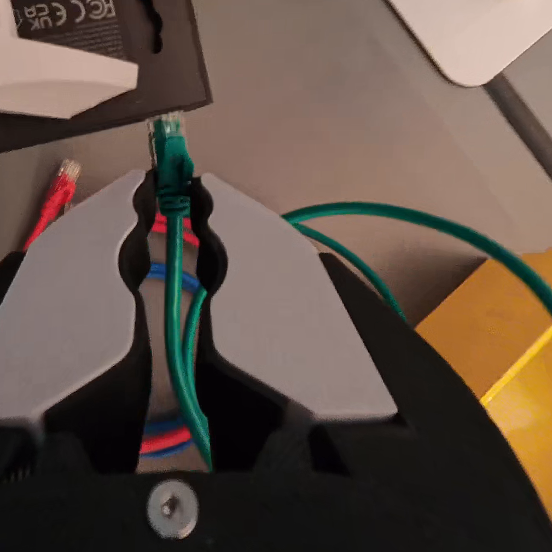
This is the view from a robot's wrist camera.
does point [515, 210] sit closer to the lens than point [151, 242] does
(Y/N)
N

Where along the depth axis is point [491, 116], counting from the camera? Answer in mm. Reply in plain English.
Approximately 379 mm.

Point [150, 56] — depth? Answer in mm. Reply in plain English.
Point [150, 56] sits about 111 mm away.

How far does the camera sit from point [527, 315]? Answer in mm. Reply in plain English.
Maybe 291 mm.

